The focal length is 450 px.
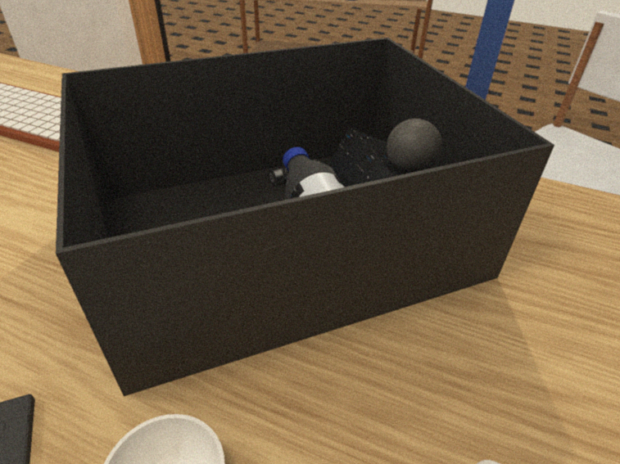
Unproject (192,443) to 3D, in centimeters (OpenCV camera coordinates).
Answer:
(-9.1, 16.3, 35.0)

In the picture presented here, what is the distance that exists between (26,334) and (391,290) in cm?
35.5

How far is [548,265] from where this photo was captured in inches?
20.65

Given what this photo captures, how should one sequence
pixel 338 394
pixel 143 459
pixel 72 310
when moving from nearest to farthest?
pixel 143 459 → pixel 338 394 → pixel 72 310

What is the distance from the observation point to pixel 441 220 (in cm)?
40.3

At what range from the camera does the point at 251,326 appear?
1.301 ft

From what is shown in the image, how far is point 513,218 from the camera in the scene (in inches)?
17.48

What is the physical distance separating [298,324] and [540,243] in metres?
0.330

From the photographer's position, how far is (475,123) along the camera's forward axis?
1.571 ft

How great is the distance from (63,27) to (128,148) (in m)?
1.207

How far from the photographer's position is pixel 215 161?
0.621 meters

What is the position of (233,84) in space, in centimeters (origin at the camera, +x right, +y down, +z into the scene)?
(-9.5, -18.3, 56.3)

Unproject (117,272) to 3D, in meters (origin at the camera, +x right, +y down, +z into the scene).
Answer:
(-0.130, 0.027, 0.305)

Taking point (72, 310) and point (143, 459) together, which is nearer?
point (143, 459)

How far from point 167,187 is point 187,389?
310mm

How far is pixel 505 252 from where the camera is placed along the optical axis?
1.571 feet

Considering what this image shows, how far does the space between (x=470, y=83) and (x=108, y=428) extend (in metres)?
1.894

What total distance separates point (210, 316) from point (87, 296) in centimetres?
9.5

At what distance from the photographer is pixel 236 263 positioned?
1.120ft

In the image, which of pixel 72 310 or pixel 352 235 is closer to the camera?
pixel 352 235

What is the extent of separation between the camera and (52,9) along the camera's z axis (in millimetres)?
1441

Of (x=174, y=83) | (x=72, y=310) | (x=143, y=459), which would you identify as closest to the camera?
(x=143, y=459)

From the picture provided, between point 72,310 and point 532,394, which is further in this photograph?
point 72,310
